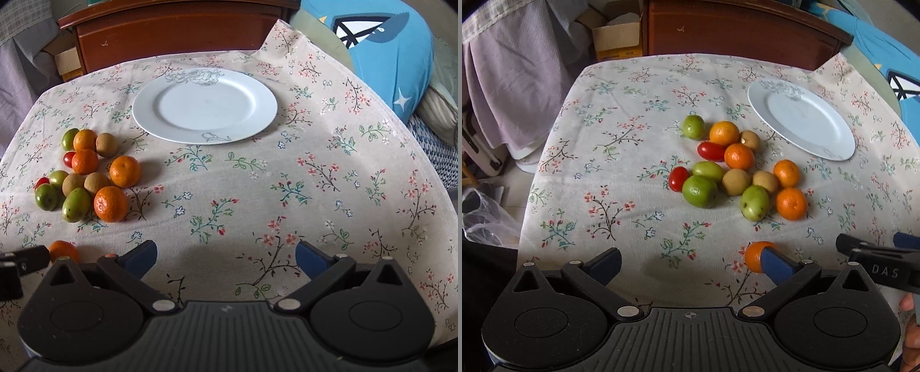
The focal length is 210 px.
| farther object (the brown cabinet at column 736, row 28 | the lone orange at column 754, row 256) | the brown cabinet |
| farther object (point column 528, row 93 | the white plate at column 801, row 119) | point column 528, row 93 |
| farther object (point column 719, row 217 | point column 695, row 298) | point column 719, row 217 |
| farther object (point column 566, row 117 | point column 601, row 175) | point column 566, row 117 |
| point column 567, row 61 range from camera | 38.7 cm |
| point column 567, row 56 depth | 37.7 cm |
| distance between the lone orange at column 754, row 256 and the white plate at column 801, row 119 | 26.0 cm |
